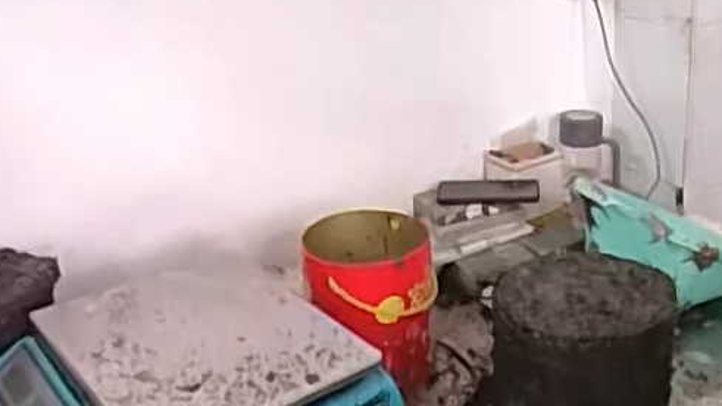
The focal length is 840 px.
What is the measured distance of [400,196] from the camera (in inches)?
58.11

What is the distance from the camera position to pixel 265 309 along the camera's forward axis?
0.942 m

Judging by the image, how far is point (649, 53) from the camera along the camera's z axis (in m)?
1.382

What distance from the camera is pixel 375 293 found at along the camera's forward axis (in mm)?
1000

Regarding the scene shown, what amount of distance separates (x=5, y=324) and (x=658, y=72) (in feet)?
3.433

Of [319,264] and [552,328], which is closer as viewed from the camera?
[552,328]

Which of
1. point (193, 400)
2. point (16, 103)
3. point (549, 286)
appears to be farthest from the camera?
point (16, 103)

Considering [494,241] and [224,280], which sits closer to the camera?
[224,280]

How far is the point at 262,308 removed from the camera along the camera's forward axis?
3.079 feet

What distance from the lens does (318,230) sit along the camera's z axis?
113.0 cm

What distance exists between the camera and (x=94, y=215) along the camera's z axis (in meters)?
1.267

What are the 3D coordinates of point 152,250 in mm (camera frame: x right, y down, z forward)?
(-280, 63, 1232)

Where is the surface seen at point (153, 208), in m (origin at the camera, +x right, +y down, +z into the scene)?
(-0.293, 0.004, 1.291)

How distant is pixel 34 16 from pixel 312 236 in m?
0.542

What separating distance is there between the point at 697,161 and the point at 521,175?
391 millimetres

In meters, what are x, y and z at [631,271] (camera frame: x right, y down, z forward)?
(0.311, 0.080, 0.934)

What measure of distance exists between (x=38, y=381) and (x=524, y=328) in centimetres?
48.3

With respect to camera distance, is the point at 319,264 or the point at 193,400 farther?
the point at 319,264

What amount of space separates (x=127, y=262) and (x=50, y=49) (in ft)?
1.124

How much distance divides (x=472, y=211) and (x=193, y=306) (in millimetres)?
503

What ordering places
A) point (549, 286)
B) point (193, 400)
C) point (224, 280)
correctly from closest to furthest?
point (193, 400), point (549, 286), point (224, 280)

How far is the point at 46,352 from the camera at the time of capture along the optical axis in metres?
0.933

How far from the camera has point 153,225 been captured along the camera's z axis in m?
1.262
